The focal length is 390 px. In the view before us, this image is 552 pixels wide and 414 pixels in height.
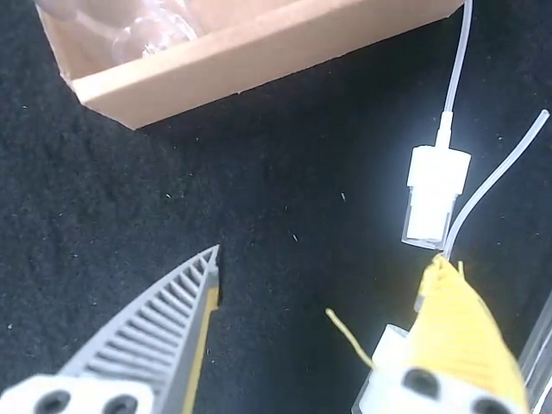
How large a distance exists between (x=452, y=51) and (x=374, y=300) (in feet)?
0.414

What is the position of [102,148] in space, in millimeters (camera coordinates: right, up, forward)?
(-78, 26, 187)

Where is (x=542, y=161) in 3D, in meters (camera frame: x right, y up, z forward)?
(0.133, 0.019, 0.188)

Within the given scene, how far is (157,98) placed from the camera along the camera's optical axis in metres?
0.154

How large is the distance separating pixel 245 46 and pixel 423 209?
10.4 cm

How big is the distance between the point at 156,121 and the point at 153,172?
0.025m

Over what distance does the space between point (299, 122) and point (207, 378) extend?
0.128 m

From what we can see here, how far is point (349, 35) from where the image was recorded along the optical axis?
167mm

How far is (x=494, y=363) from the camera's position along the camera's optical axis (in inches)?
3.29

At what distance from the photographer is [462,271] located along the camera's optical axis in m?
0.184

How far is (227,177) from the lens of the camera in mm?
187

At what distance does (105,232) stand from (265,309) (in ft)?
0.273

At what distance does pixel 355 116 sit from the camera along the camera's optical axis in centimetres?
18.9

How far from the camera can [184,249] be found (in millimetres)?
184

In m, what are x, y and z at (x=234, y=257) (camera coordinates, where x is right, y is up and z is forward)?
(-0.015, -0.026, 0.184)

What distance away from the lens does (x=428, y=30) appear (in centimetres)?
19.2

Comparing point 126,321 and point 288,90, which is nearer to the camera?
point 126,321

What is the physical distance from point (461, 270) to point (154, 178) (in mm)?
149

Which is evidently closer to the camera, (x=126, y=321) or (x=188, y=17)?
(x=126, y=321)

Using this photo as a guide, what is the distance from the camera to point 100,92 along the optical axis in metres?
0.131

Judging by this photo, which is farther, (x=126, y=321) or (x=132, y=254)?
(x=132, y=254)
